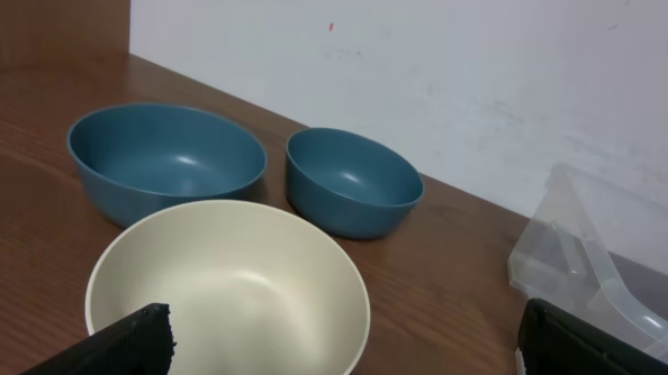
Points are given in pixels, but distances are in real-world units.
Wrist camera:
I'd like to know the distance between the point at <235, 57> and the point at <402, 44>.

28 cm

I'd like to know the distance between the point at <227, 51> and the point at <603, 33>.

54 cm

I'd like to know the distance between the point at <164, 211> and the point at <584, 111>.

55 cm

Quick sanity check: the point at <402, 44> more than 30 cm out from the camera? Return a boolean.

True

